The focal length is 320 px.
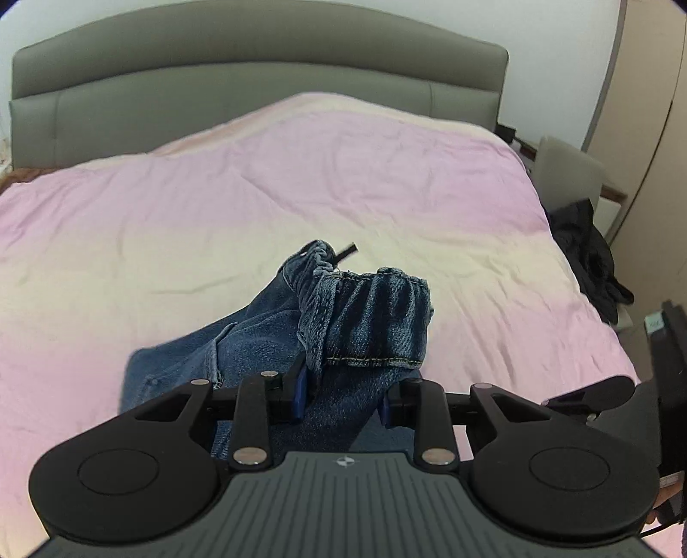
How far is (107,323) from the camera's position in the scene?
338 mm

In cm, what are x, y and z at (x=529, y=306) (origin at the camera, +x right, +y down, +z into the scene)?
(31.8, 3.8, 49.5)

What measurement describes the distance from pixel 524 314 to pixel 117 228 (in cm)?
73.2

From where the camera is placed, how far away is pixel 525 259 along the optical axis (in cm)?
58.7

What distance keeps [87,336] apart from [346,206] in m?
0.50

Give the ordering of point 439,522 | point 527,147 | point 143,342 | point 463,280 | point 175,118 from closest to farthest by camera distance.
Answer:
1. point 439,522
2. point 143,342
3. point 463,280
4. point 175,118
5. point 527,147

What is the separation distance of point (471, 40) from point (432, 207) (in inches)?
34.78

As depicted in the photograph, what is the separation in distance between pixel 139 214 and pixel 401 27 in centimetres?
101.7

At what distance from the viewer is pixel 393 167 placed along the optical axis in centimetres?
71.1

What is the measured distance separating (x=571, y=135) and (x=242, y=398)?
1934 millimetres

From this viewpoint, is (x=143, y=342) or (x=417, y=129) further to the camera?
(x=417, y=129)

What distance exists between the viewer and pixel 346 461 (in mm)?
61

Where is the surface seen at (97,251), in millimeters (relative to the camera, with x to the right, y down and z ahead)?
(-423, -56, 426)

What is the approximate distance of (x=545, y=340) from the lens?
449 millimetres

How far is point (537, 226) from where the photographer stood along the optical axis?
692 millimetres

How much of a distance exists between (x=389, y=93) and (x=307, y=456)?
110.2 cm

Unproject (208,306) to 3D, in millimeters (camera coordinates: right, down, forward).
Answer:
(-179, 29, 392)

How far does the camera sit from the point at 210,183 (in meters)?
0.61

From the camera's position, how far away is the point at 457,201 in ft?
2.26

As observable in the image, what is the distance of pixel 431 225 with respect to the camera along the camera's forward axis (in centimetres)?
62.0

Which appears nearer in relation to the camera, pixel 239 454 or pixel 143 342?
pixel 239 454

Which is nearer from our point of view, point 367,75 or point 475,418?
point 475,418

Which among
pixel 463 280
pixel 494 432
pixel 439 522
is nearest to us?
pixel 439 522
